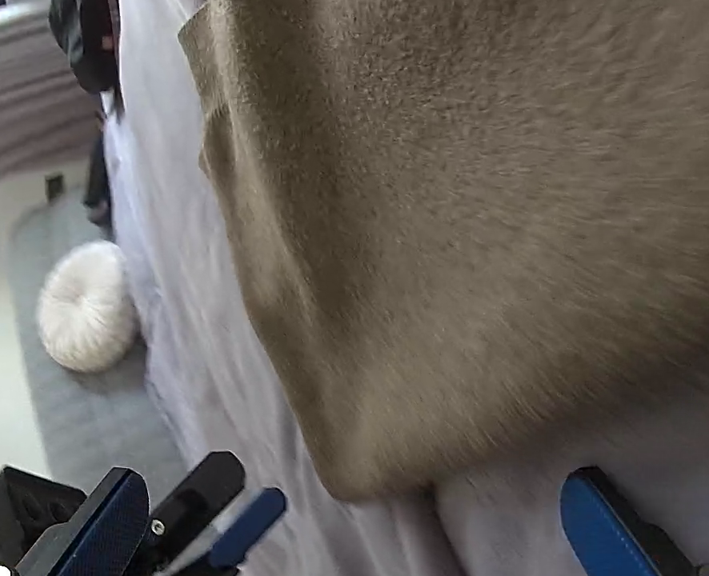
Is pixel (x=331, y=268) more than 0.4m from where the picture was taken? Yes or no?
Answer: No.
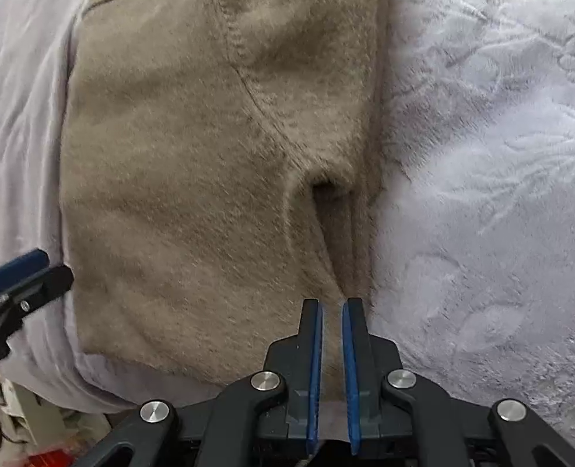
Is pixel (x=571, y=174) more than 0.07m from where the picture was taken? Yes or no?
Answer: Yes.
